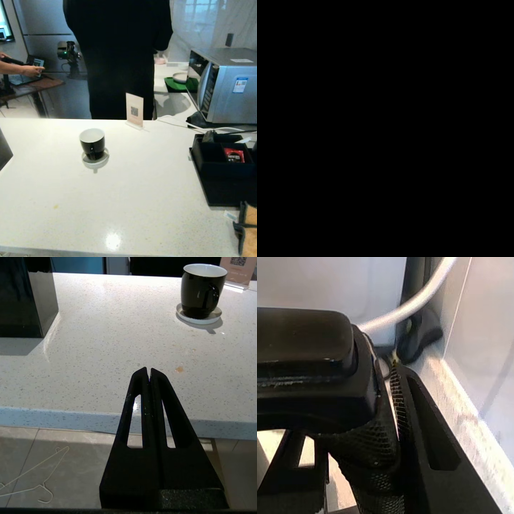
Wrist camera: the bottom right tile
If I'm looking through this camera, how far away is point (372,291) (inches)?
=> Around 13.8 in.
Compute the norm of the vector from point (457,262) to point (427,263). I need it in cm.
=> 6.1 cm
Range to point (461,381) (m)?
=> The camera is 0.318 m from point (461,381).
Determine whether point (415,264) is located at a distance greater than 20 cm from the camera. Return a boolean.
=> True
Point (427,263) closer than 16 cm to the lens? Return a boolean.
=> False
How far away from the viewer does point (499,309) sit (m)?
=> Maybe 0.249 m.
